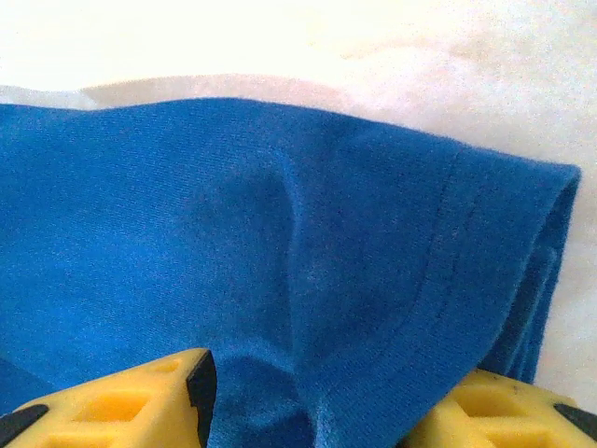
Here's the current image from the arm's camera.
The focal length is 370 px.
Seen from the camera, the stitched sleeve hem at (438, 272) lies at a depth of 8 centimeters.
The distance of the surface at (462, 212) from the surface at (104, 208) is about 10 centimeters.
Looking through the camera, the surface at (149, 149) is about 10 centimeters away.
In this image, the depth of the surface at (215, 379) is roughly 10 centimeters.
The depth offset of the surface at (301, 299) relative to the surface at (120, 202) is -2 centimeters.
